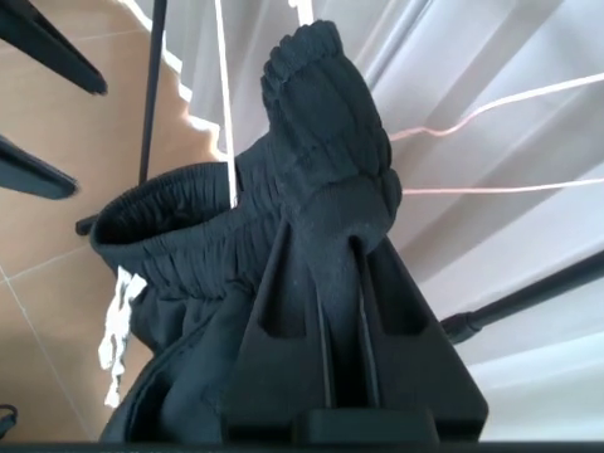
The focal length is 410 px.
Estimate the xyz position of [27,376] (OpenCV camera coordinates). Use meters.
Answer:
(-0.682, 0.374, 0.977)

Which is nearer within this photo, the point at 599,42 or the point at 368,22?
the point at 599,42

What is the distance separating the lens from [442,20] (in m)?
0.768

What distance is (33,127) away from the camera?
132.9cm

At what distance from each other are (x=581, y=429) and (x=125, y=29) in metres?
2.100

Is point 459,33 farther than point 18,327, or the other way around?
point 18,327

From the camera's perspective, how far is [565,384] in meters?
0.885

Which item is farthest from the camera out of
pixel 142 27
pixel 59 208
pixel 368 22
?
pixel 142 27

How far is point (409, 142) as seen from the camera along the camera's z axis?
3.094 feet

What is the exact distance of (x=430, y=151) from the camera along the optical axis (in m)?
0.912

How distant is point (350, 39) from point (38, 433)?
3.832 feet

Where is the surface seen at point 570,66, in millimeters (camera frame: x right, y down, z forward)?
(443, -264, 658)

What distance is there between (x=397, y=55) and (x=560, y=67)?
322 millimetres

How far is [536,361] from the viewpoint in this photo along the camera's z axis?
92.1 centimetres

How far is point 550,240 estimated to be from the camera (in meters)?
0.795

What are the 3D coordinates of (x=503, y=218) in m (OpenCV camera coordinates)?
(0.426, -0.017, 0.849)

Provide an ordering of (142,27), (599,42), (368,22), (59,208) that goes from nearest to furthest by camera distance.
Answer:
(599,42) < (368,22) < (59,208) < (142,27)

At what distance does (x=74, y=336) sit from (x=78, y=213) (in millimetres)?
390

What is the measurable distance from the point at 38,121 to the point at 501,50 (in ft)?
4.620

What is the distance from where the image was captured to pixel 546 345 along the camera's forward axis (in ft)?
2.904

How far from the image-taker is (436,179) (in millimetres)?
933

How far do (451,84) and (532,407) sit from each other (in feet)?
2.612

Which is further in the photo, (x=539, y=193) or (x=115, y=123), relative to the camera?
(x=115, y=123)
